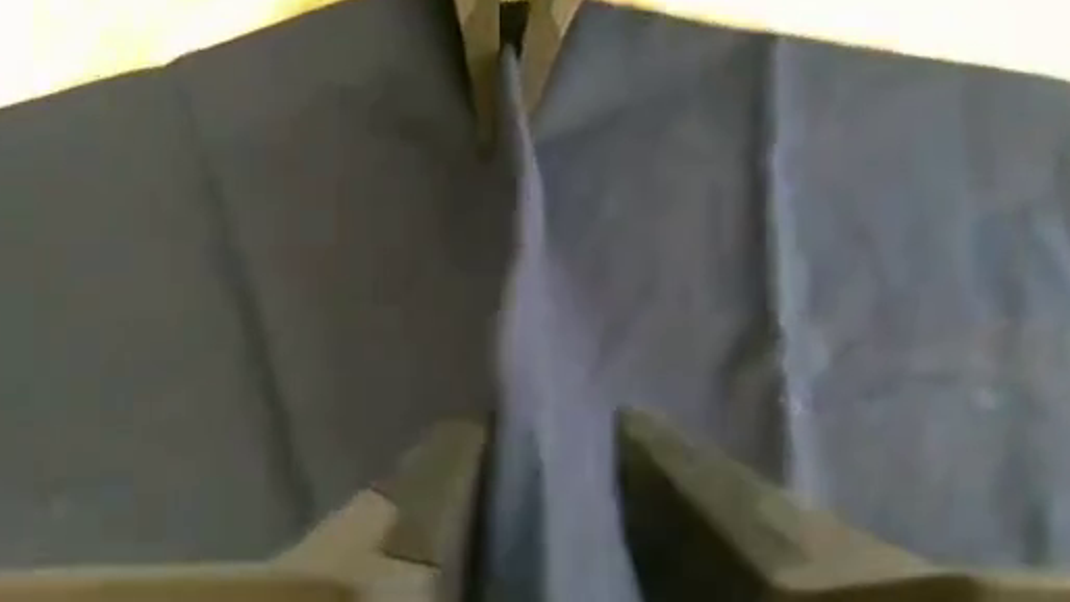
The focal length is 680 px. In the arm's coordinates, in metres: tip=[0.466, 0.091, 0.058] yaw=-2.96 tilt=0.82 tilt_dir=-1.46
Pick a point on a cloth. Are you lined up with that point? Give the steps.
Cloth: pixel (173, 263)
Spot straight below the gripper: (519, 515)
Offset right in the picture ≈ -0.098 m
Offset up in the picture ≈ 0.066 m
Picture right, in the arm's axes = (cos(yaw), sin(yaw)) = (cos(-2.96), sin(-2.96)) = (-0.984, -0.181)
Picture up, in the arm's axes = (-sin(yaw), cos(yaw)) = (0.181, -0.984)
Move = offset right × picture right + offset up × picture up = -0.098 × (-0.984, -0.181) + 0.066 × (0.181, -0.984) = (0.108, -0.047) m
Target = tip + move = (0.466, 0.091) + (0.108, -0.047) = (0.574, 0.044) m
Distance to move = √(0.108² + (-0.047)²) = 0.118 m
Lined up (within 0.02 m)? 0.118 ≥ 0.02, so no
